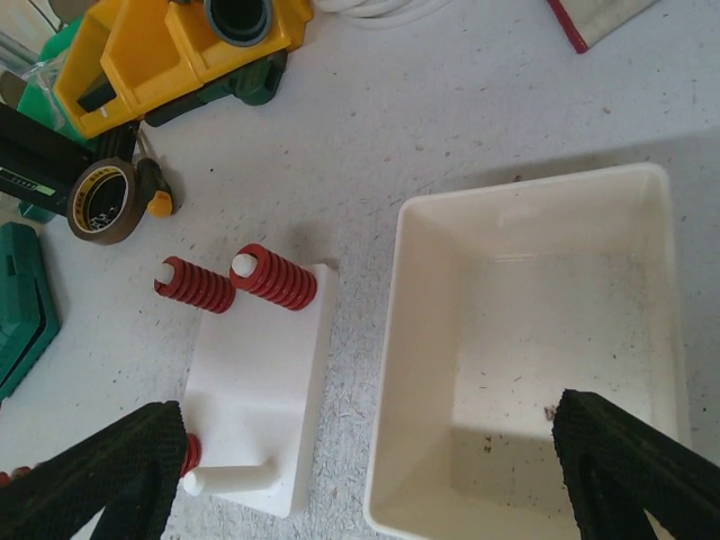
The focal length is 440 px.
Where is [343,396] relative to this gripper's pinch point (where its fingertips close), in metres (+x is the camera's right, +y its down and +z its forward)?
(-0.009, 0.049, 0.183)

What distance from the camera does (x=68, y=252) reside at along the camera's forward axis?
55.9cm

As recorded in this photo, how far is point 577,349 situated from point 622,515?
0.152 meters

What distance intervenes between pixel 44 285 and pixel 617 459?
2.073ft

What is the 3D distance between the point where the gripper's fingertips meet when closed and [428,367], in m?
0.131

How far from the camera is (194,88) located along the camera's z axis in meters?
0.467

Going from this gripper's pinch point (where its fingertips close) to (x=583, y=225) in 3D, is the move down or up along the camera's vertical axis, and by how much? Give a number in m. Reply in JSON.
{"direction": "up", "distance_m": 0.053}

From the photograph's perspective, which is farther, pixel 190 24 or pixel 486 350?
pixel 190 24

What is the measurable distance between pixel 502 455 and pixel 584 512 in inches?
5.77

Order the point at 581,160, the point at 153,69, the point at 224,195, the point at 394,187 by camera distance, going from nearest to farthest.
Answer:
1. the point at 581,160
2. the point at 394,187
3. the point at 224,195
4. the point at 153,69

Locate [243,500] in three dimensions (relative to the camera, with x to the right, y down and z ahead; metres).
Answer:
(-0.072, 0.148, 0.276)

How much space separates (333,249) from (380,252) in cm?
4.1

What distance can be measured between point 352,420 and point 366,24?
32.7 centimetres

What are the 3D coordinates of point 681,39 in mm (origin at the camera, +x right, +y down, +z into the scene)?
(180, -127, 240)

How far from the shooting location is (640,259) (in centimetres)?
21.5

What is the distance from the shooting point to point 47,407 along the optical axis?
18.17 inches

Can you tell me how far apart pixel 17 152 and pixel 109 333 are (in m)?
0.254

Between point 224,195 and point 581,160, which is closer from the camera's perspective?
point 581,160

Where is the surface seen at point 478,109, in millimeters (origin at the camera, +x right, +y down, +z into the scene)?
(83, -108, 297)

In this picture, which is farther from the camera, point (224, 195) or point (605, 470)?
point (224, 195)

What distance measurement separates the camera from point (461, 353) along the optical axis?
247 millimetres

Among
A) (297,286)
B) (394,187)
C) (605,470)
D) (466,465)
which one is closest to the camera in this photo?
(605,470)

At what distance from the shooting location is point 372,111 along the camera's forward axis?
0.350 metres

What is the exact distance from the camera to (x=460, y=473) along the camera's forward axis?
225 millimetres

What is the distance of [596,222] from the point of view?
0.665ft

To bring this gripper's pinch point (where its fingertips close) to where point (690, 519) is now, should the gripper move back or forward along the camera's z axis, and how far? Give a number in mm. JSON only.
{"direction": "back", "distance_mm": 39}

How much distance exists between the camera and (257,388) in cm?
30.2
